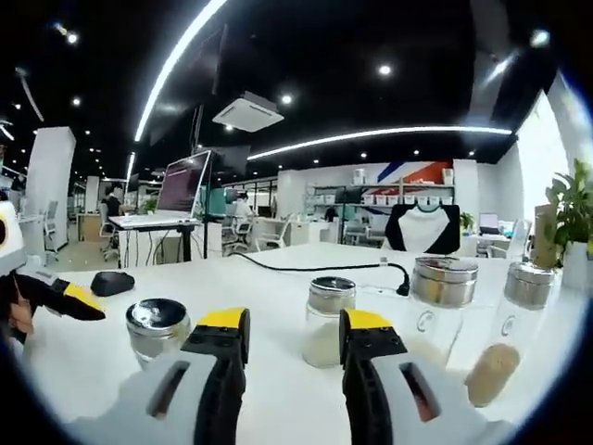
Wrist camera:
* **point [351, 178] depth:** 17.4 ft
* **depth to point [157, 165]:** 15.7 ft
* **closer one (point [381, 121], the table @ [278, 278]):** The table @ [278, 278]
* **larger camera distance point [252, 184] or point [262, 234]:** Point [252, 184]
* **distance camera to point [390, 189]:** 14.9 ft
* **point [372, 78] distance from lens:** 7.1 ft
